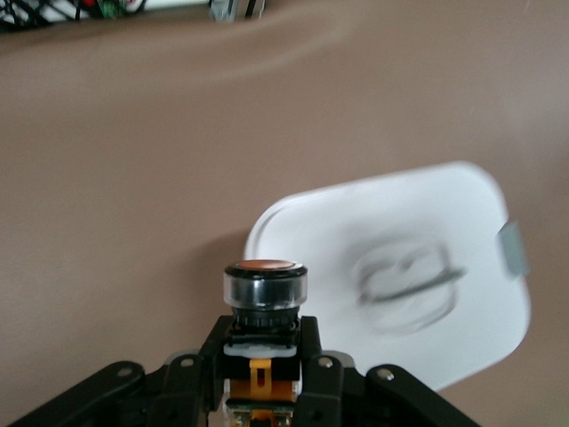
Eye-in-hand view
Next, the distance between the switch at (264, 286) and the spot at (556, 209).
74.2 centimetres
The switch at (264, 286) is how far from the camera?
Depth: 13.3 centimetres.
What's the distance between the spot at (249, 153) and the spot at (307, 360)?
Just about 39.8 centimetres.
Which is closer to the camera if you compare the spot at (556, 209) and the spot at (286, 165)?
The spot at (286, 165) is nearer.
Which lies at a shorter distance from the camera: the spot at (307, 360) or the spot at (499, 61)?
That's the spot at (307, 360).
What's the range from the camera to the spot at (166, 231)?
The spot at (166, 231) sits about 44.6 centimetres away.
